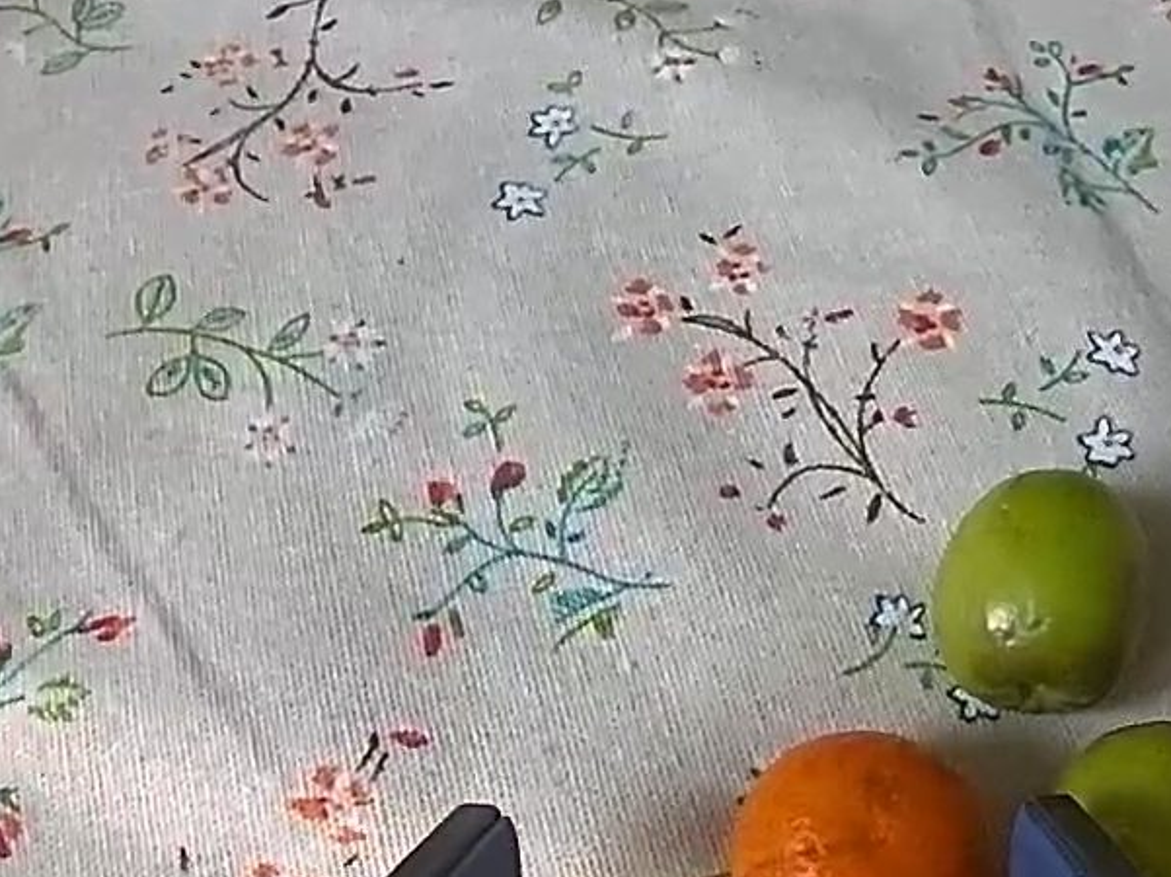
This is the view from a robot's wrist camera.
Q: In the wrist camera image, which vertical direction is the orange located at [856, 864] from the green fruit located at [1041, 575]? Reply with down or up.
A: Down
Q: With the gripper camera view in mind, would the green fruit located at [1041, 575] be narrower than 4 cm? Yes or no?
A: Yes
Q: As the image shows it, is the orange located at [856, 864] left or right of the green fruit located at [1041, 575]?
A: Left
